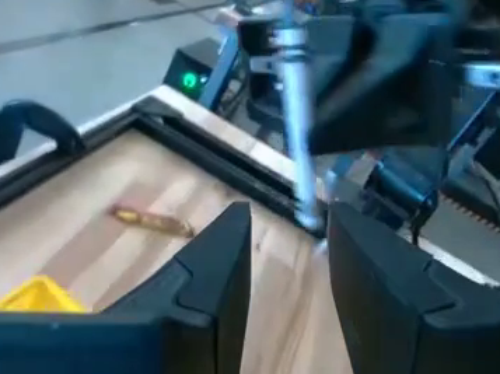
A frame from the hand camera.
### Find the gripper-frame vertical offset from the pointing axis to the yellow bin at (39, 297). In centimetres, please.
down by 14.4 cm

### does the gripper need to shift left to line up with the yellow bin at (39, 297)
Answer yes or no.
yes

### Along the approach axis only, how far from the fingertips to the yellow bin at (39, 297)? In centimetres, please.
around 15.4 cm

